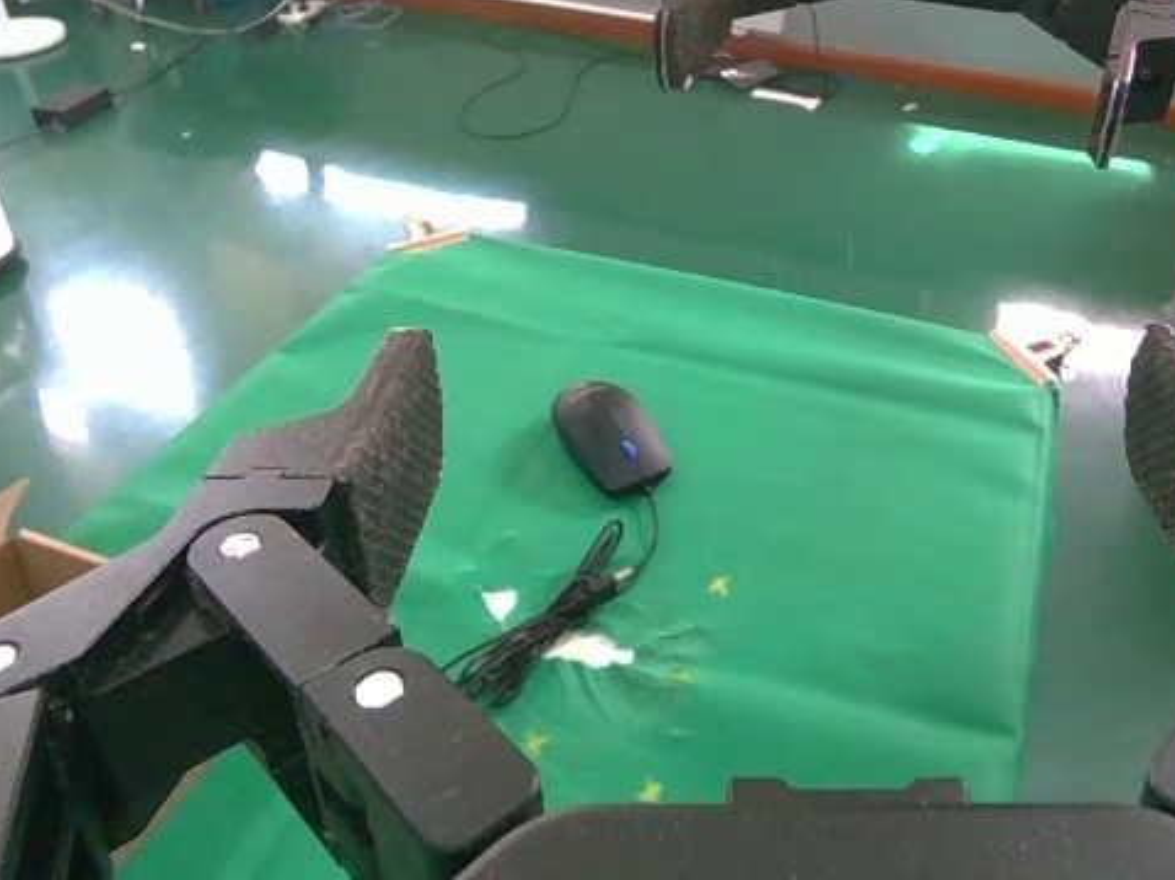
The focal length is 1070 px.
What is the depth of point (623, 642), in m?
0.610
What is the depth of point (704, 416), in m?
0.777
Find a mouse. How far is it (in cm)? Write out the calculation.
Pixel: (610, 433)
Endpoints: (573, 463), (647, 414)
Span in the image = sqrt((647 - 573)^2 + (463 - 414)^2) = 89 px
True span: about 6.0 cm
Distance from the camera = focal length * true span / span in the image = 1070 * 6.0 / 89 = 72.1 cm
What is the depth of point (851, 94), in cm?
315.8
